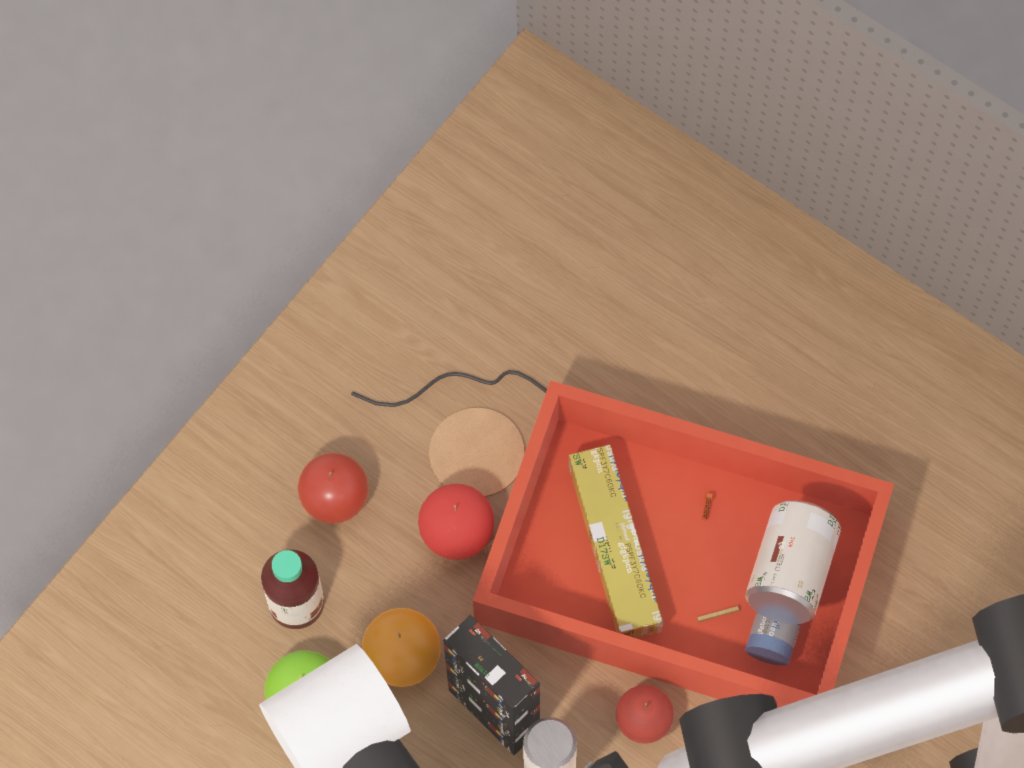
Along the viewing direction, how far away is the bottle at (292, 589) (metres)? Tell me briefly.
That's 2.85 meters.
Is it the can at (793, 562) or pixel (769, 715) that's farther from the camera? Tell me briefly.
The can at (793, 562) is further away.
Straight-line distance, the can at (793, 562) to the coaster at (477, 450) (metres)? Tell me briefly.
Close to 0.39 meters.
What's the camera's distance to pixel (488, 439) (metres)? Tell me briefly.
Roughly 3.02 meters.
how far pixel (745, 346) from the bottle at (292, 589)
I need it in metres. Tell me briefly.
approx 0.58 meters
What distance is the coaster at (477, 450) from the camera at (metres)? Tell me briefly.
Estimated at 3.02 meters.
